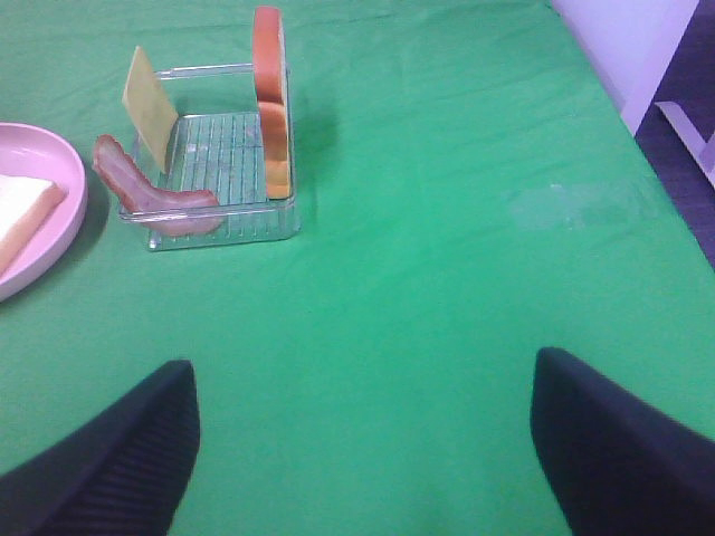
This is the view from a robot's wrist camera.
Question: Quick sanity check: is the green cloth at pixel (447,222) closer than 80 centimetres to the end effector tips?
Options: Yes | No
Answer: Yes

